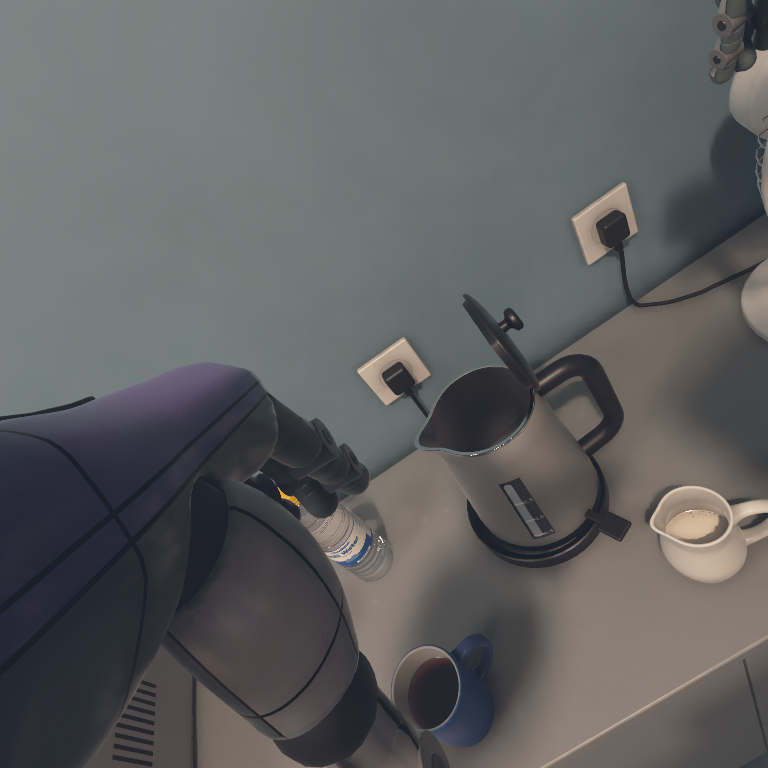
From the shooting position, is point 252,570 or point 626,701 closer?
point 252,570

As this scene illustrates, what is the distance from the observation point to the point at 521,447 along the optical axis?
1.706 ft

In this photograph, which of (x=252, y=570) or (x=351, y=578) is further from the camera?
(x=351, y=578)

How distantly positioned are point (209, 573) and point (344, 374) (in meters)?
0.667

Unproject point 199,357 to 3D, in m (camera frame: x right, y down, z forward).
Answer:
(-0.236, -0.034, 0.665)

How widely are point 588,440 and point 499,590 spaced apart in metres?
0.214

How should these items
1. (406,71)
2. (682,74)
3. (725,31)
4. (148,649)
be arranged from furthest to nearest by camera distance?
(682,74) → (406,71) → (725,31) → (148,649)

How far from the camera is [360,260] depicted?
65.5cm

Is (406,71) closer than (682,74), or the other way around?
(406,71)

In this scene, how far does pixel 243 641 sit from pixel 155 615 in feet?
0.065

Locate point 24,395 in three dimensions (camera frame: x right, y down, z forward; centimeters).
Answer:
(-43.2, 1.4, 62.6)

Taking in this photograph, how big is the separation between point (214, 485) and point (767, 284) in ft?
2.665

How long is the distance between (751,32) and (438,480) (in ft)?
1.997

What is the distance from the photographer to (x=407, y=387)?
2.464 ft

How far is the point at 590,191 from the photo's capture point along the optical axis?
696mm

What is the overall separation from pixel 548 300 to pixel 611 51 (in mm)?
315

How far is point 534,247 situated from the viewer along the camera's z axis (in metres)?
0.720

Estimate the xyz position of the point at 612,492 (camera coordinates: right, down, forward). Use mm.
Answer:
(283, 134, 645)

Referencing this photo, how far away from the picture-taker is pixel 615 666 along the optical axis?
0.533 metres

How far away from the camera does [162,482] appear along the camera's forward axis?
7.6 cm

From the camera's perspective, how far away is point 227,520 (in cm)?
8.7

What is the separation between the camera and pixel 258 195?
576 millimetres

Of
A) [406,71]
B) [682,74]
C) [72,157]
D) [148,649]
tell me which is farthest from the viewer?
[682,74]
